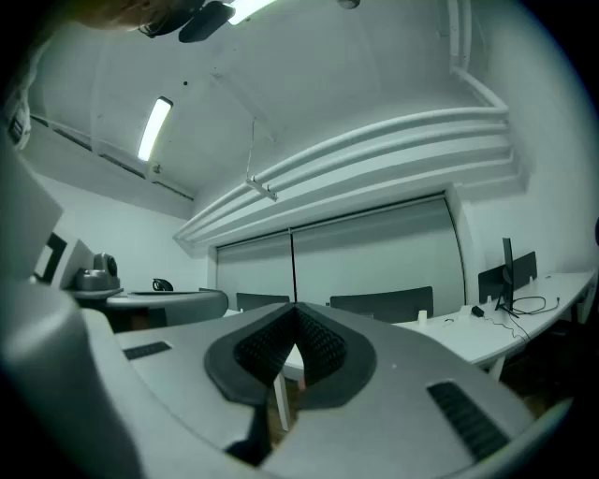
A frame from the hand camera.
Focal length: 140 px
- Which object, pixel (330,128) or pixel (382,195), has more distance to the camera?
- My answer is pixel (330,128).
- Which object, pixel (305,142) or pixel (211,281), has more distance to the camera?
- My answer is pixel (211,281).
- Which object, pixel (308,132) or pixel (307,159), has more distance to the camera?
- My answer is pixel (308,132).
- Say the depth of pixel (215,217).
- Close to 1.79 m.
- For the log: distance between pixel (308,132) and pixel (330,128)?
- They're about 0.31 m apart.
